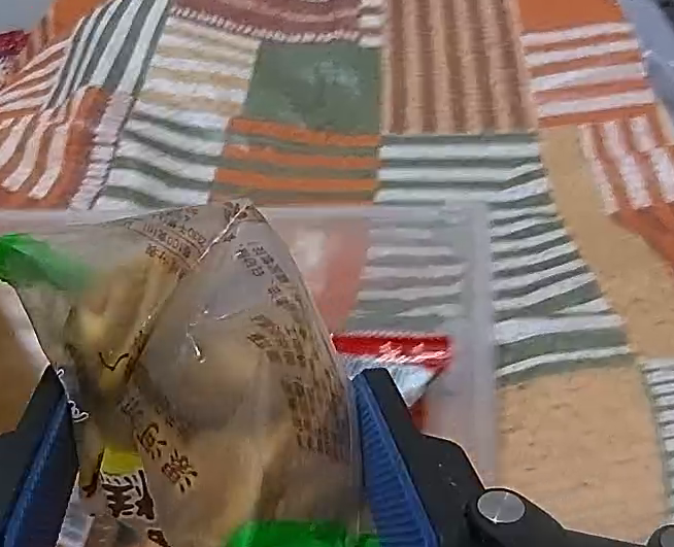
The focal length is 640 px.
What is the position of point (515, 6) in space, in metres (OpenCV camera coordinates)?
(0.166, -0.228, 0.513)

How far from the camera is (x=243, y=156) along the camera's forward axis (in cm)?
46.1

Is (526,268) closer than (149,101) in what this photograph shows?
Yes

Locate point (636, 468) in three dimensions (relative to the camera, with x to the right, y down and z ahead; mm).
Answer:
(103, 65, 191)

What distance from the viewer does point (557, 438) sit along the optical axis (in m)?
0.210

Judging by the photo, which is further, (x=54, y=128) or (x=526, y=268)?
(x=54, y=128)

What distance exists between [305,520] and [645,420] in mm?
151

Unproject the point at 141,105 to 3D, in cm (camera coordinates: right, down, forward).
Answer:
(-14.8, -12.9, 46.1)

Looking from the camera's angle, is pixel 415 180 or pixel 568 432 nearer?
pixel 568 432

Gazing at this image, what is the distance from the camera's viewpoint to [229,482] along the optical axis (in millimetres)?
98

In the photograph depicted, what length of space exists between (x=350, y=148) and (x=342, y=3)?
17.6cm

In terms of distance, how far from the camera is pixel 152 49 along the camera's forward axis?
488mm

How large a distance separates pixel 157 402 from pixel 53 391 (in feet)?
0.060

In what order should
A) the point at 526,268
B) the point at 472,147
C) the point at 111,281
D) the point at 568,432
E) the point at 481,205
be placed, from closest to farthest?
the point at 111,281
the point at 568,432
the point at 526,268
the point at 481,205
the point at 472,147

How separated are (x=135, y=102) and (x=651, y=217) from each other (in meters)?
0.377

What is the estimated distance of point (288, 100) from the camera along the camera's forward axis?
49.0cm

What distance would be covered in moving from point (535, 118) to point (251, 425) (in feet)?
1.402

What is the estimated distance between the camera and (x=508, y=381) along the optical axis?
0.770 feet

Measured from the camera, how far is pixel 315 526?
0.342 feet

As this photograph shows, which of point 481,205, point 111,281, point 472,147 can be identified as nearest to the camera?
point 111,281

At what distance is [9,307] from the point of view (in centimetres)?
16.1

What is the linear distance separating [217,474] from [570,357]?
0.175 meters

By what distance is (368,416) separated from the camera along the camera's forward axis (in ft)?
0.353
